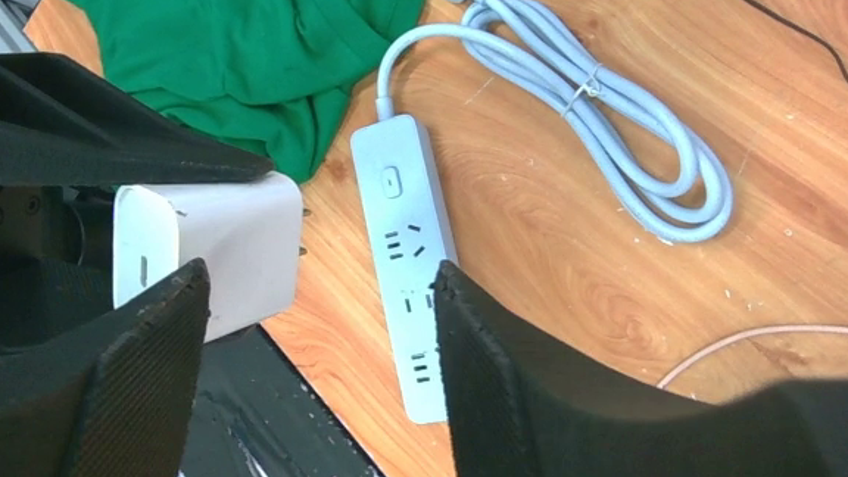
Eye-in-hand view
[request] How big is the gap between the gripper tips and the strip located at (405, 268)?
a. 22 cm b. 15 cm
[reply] a.
